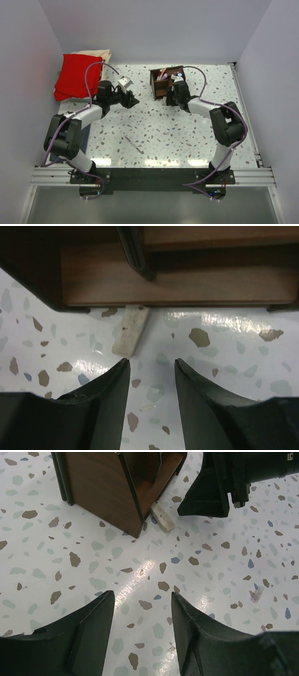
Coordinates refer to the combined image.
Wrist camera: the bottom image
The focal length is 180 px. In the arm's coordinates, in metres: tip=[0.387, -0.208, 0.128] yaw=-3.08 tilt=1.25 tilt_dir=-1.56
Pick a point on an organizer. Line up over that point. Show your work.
Organizer: pixel (107, 489)
Where the gripper would land: (131, 615)
Offset right in the image ≈ -0.042 m
Offset up in the image ≈ 0.144 m
Image right, in the arm's axes = (cos(yaw), sin(yaw)) = (cos(-3.08), sin(-3.08)) = (-0.998, -0.062)
Image up, in the arm's axes = (-sin(yaw), cos(yaw)) = (0.062, -0.998)
Move = offset right * image right + offset up * image up = -0.042 * (-0.998, -0.062) + 0.144 * (0.062, -0.998) = (0.051, -0.141) m
Target = tip + move = (0.387, -0.208) + (0.051, -0.141) = (0.438, -0.349) m
Distance to move = sqrt(0.051^2 + (-0.141)^2) = 0.150 m
Lined up already (within 0.02 m)? 0.150 >= 0.02, so no
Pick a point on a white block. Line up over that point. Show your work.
White block: pixel (162, 516)
Where the gripper would land: (131, 615)
Offset right in the image ≈ 0.047 m
Offset up in the image ≈ 0.168 m
Image right, in the arm's axes = (cos(yaw), sin(yaw)) = (cos(-3.08), sin(-3.08)) = (-0.998, -0.062)
Image up, in the arm's axes = (-sin(yaw), cos(yaw)) = (0.062, -0.998)
Move = offset right * image right + offset up * image up = 0.047 * (-0.998, -0.062) + 0.168 * (0.062, -0.998) = (-0.036, -0.171) m
Target = tip + move = (0.387, -0.208) + (-0.036, -0.171) = (0.351, -0.379) m
Distance to move = sqrt((-0.036)^2 + (-0.171)^2) = 0.175 m
Lined up already (within 0.02 m)? 0.175 >= 0.02, so no
